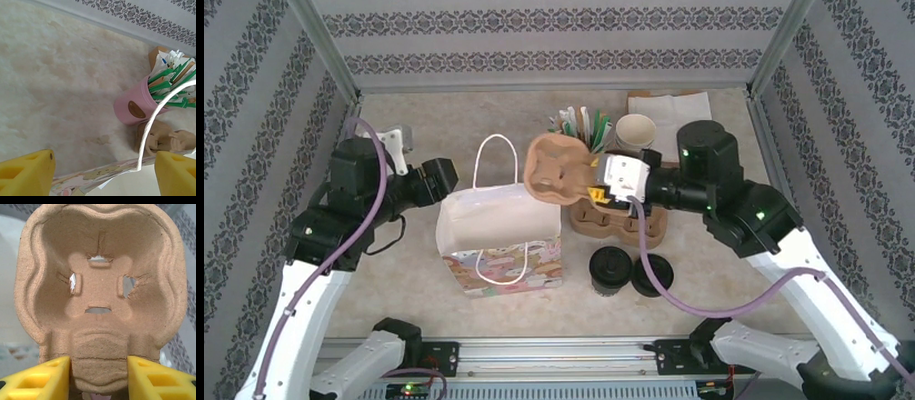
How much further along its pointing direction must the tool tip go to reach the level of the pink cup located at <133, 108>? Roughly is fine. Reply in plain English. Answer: Looking down the gripper's axis, the fingertips are behind the pink cup located at <133, 108> by 12 inches.
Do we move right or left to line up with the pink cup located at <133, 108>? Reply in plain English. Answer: To center on the pink cup located at <133, 108>, the arm must translate right.
